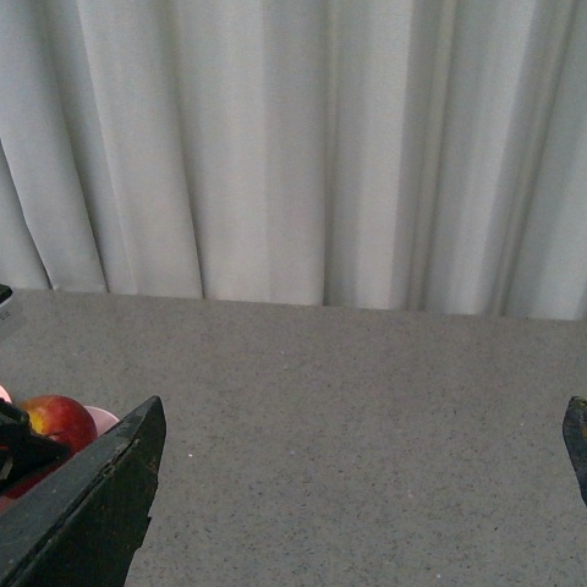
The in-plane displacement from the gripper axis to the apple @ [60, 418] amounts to 20.5 cm to the left and 19.8 cm down.
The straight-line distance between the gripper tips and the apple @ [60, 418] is 34.9 cm.
